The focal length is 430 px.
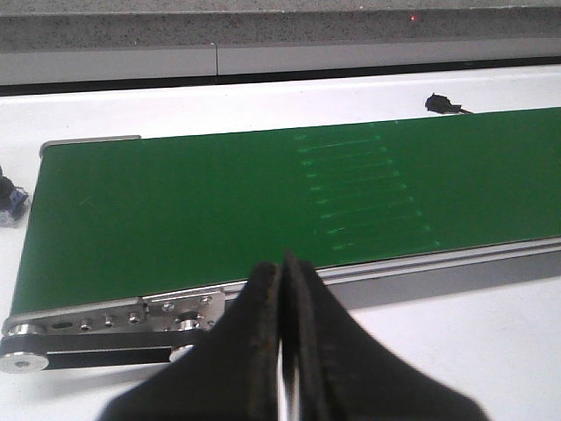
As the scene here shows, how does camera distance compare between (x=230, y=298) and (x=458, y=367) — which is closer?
(x=230, y=298)

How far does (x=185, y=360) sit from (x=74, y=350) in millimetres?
225

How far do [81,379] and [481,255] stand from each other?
304 millimetres

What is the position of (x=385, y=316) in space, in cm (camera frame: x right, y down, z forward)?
(8.5, 10.2, 35.2)

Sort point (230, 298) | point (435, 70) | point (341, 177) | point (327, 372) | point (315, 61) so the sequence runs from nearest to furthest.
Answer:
point (327, 372)
point (230, 298)
point (341, 177)
point (315, 61)
point (435, 70)

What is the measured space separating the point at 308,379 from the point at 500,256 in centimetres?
30.9

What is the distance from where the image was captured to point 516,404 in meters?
0.31

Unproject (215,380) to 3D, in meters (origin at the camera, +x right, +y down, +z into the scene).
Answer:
(-0.010, 0.028, 0.064)

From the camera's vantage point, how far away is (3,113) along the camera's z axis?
47.7 cm

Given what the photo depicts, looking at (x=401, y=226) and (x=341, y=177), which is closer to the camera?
(x=401, y=226)

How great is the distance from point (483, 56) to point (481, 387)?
46.5cm

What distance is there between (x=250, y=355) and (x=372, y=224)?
26.8cm

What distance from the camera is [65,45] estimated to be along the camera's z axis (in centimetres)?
46.7

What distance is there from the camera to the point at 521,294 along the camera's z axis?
14.79 inches

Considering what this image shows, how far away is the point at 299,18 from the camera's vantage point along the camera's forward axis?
1.629 ft

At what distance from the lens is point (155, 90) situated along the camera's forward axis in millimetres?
528

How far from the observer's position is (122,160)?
35.2 cm

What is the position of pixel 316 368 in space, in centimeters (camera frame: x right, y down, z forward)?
(0.6, 2.9, 7.0)

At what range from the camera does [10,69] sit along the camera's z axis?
0.48m

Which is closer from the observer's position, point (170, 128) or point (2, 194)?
point (2, 194)

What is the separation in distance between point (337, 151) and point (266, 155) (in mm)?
63

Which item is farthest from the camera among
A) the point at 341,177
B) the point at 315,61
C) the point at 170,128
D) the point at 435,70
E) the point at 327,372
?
the point at 435,70

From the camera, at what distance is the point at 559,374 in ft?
1.08
